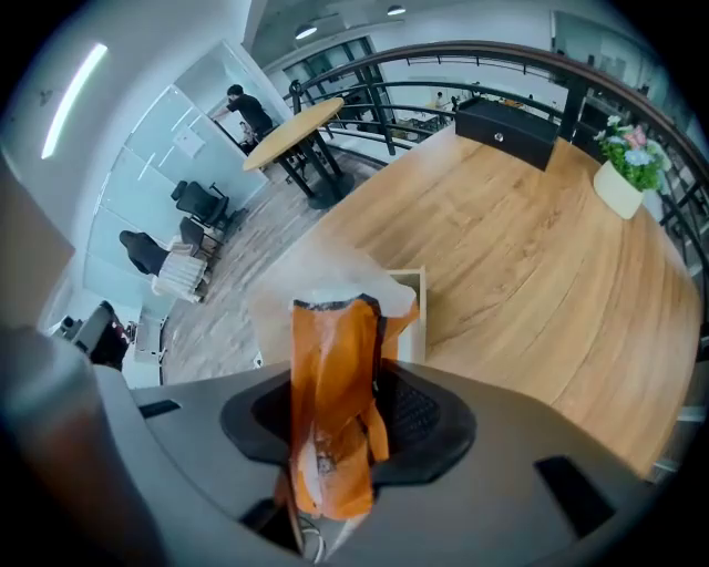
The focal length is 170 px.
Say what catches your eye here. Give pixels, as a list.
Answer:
- orange packet (330, 393)

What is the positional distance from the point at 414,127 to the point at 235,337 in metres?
2.55

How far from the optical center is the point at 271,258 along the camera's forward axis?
1706 mm

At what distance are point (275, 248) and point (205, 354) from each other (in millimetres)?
1791

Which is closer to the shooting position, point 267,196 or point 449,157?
point 449,157

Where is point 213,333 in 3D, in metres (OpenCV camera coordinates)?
(-1.823, 0.713, 1.778)

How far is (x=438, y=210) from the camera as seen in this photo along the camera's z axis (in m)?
0.27

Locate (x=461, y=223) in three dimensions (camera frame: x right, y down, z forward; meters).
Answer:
(0.186, -0.097, 0.249)

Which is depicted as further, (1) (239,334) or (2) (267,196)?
(2) (267,196)

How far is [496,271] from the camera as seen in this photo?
20.2cm

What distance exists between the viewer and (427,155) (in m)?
0.33

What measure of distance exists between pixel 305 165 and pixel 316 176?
32.7 cm

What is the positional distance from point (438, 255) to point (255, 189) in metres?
3.40

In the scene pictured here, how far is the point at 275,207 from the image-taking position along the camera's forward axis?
2081 millimetres

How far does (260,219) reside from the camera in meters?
2.14

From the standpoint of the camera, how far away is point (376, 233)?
1.021 feet

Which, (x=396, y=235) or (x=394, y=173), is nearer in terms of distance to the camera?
(x=396, y=235)

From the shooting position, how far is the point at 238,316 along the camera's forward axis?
1.64 meters
